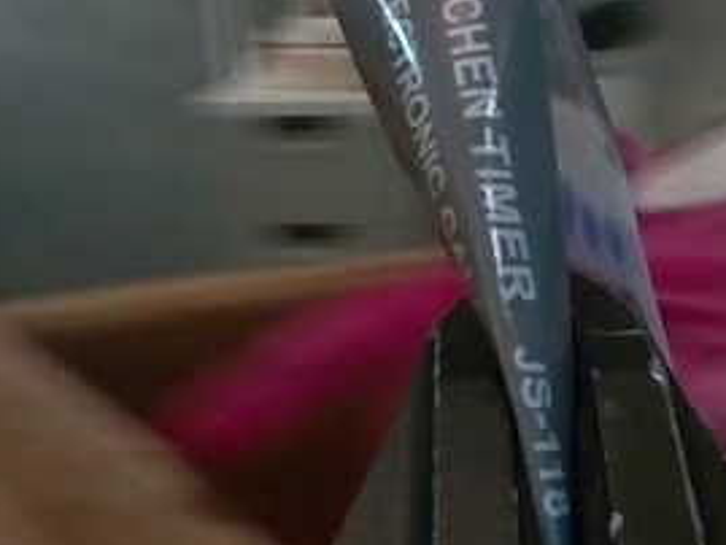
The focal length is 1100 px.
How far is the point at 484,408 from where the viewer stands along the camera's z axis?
82 millimetres

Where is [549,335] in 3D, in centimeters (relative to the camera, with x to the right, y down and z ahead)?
(1.4, 0.5, 8.4)

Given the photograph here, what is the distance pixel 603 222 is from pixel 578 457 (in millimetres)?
28

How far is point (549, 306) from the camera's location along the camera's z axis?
85 millimetres

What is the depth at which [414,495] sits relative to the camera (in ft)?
0.255

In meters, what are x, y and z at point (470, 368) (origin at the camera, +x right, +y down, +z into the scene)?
(0.008, 0.007, 0.085)

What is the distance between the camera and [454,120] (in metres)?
0.092

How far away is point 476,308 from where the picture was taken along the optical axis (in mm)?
88

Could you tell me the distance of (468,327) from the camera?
0.293ft

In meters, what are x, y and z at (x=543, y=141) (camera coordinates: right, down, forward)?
(0.015, -0.011, 0.092)

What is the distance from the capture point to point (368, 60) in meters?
0.101

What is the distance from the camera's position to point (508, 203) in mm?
88

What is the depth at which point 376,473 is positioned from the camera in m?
0.079
